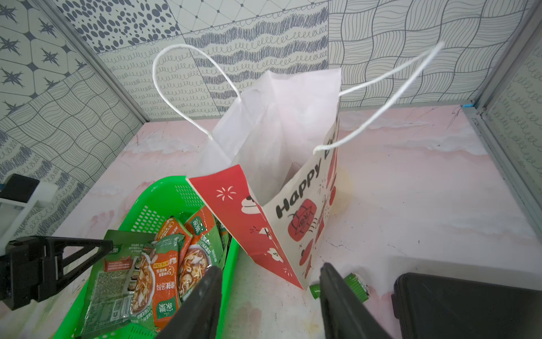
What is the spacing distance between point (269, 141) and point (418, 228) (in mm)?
315

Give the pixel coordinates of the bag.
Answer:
[263,234]

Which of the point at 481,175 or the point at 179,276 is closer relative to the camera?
the point at 179,276

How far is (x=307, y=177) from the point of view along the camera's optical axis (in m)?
0.176

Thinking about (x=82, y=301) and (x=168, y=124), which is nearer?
(x=82, y=301)

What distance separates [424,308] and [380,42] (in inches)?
20.24

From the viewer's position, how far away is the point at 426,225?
350 millimetres

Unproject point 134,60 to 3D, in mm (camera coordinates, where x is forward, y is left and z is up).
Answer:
(663, 471, 344)

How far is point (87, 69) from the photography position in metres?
0.678

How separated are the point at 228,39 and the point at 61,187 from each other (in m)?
0.695

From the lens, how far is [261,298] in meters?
0.343

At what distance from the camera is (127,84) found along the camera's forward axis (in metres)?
0.752

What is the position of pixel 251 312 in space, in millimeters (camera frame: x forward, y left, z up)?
(334, 30, -240)

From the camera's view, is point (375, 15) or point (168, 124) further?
point (168, 124)

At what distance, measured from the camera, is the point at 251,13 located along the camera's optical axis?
481mm

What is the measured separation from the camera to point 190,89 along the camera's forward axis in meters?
0.703

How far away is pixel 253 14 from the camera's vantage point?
483mm

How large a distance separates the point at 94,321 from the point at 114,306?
30 millimetres
